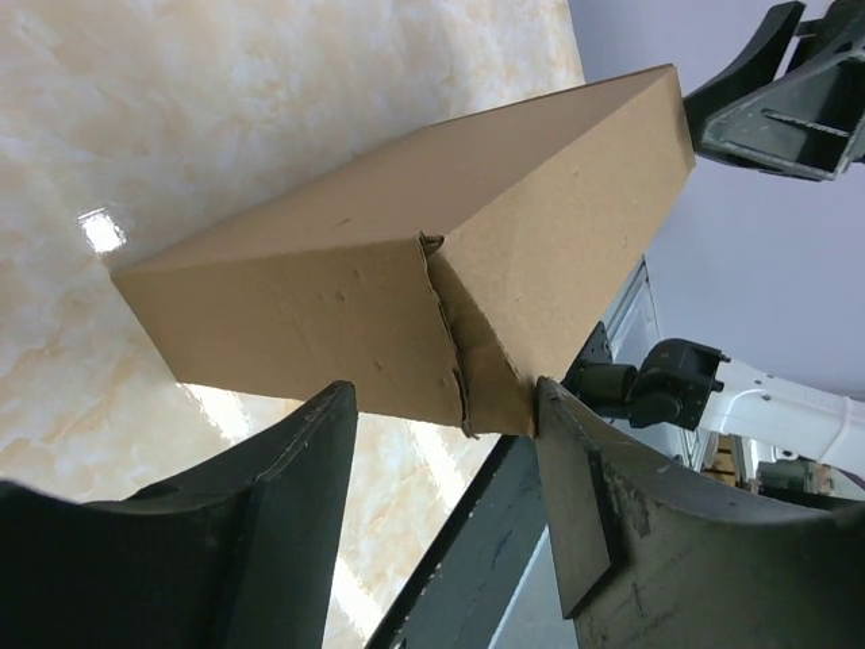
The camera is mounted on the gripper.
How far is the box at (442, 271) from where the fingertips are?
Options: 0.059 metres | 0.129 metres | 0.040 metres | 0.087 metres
0.040 metres
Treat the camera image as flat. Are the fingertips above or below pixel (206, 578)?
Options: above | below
above
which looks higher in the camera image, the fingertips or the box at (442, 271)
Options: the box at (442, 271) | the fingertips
the box at (442, 271)
